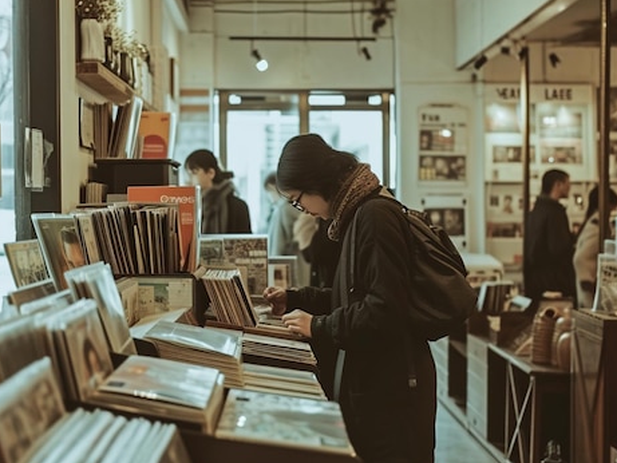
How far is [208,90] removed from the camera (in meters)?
8.52

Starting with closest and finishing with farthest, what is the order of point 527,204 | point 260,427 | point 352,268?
point 260,427 < point 352,268 < point 527,204

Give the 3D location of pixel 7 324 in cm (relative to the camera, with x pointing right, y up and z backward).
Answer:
(-44, -14, -119)

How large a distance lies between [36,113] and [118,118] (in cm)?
99

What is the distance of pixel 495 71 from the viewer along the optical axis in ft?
27.6

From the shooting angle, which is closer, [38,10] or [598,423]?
[38,10]

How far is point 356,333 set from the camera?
2.18m

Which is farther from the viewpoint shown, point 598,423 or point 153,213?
point 598,423

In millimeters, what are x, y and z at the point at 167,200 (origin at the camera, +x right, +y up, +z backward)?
(-520, 116, -3038)

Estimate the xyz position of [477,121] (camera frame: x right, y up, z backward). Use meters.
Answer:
(1.71, 1.12, -8.49)

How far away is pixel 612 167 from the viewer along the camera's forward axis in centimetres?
844

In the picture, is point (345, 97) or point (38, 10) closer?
point (38, 10)

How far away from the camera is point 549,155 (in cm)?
842

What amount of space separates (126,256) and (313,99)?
6340mm

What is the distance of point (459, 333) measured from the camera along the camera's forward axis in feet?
19.3

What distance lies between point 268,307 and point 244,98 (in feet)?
19.3

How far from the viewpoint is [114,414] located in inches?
51.2

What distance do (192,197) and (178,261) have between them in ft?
1.24

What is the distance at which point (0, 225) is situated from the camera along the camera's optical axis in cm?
265

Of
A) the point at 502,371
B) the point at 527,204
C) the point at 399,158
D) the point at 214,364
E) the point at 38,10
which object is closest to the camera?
the point at 214,364

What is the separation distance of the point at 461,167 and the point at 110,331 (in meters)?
7.28

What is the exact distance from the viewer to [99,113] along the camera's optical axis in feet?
12.5

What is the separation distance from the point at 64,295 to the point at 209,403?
15.5 inches
